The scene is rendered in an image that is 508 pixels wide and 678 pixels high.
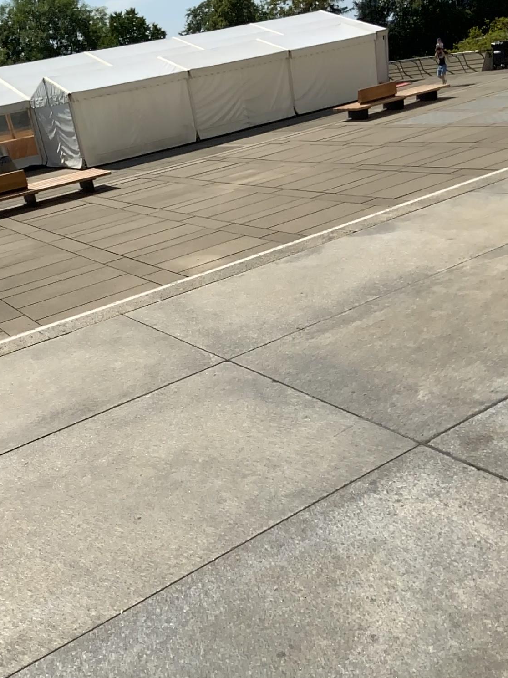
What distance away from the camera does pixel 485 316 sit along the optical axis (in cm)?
366

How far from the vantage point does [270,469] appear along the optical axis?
2.72 metres

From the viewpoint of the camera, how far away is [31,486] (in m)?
2.90

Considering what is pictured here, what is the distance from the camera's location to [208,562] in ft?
7.45

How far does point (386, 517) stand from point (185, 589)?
68cm

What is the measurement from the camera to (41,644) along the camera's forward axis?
2031mm

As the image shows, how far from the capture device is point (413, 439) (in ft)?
8.98

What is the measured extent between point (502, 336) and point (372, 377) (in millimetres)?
688

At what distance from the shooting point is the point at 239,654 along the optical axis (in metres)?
1.88

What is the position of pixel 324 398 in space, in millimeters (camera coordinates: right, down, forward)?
(309, 260, 3157)

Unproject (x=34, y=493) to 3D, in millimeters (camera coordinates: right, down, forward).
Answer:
(-876, 619, 2839)

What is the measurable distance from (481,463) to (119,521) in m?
1.30

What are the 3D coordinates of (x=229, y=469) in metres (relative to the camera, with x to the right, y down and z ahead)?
(-0.10, 0.51, 2.78)

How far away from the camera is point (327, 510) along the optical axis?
243cm

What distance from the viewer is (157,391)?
3608mm

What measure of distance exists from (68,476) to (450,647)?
5.61 ft

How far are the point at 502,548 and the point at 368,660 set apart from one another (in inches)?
22.3
